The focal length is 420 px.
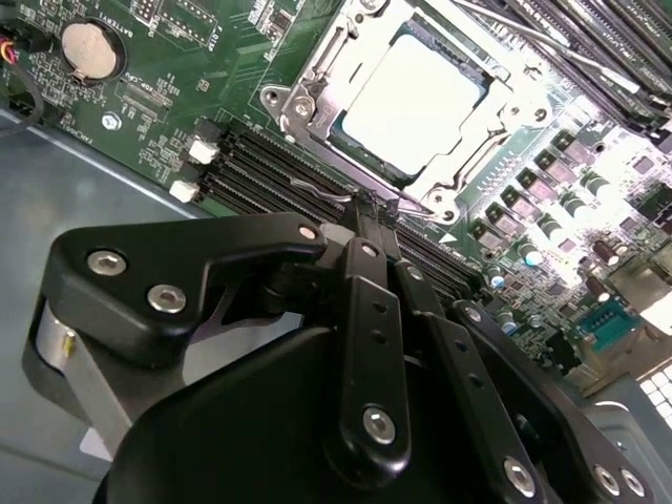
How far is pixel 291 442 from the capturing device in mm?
62

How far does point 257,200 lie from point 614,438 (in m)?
0.19

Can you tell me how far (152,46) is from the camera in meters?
0.16

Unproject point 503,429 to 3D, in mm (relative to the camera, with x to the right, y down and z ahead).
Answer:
(30, 32, 73)

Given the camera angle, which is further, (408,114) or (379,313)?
(408,114)

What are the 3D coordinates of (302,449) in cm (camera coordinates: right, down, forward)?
(-0.5, 3.0, 6.2)

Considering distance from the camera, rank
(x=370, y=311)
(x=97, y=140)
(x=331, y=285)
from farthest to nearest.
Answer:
1. (x=97, y=140)
2. (x=331, y=285)
3. (x=370, y=311)

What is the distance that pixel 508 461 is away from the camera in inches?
2.60

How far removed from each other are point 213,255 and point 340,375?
0.04 meters

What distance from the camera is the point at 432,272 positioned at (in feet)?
0.68

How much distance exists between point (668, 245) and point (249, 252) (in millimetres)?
206

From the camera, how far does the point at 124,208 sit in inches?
6.72

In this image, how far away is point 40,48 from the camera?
6.14 inches

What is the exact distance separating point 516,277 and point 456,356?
0.14 meters

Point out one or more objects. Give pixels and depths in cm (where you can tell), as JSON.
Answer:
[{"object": "thin wire locking lever", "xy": [316, 191]}, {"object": "cpu cover", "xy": [316, 88], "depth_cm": 16.2}]

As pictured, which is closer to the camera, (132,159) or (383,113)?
(383,113)

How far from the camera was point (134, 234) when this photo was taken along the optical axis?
0.268ft

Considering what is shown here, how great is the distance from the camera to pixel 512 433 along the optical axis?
0.07m
